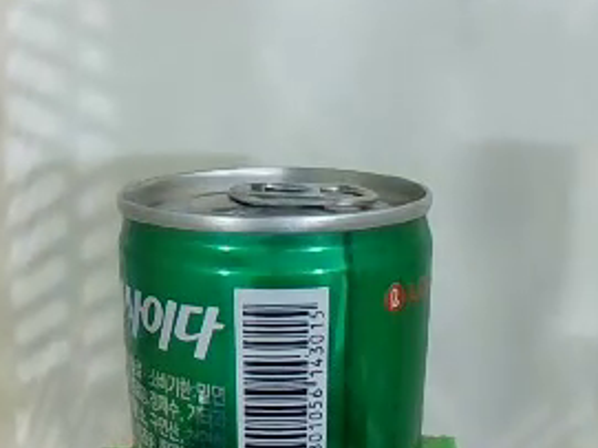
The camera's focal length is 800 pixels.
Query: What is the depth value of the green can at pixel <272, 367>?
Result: The green can at pixel <272, 367> sits about 11.3 centimeters away.
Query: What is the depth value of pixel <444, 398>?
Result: Pixel <444, 398> sits about 21.0 centimeters away.
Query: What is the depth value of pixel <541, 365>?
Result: Pixel <541, 365> sits about 20.8 centimeters away.
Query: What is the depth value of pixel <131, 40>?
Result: Pixel <131, 40> sits about 19.2 centimeters away.
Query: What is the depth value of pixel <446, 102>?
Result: Pixel <446, 102> sits about 19.5 centimeters away.
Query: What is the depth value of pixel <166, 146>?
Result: Pixel <166, 146> sits about 19.7 centimeters away.
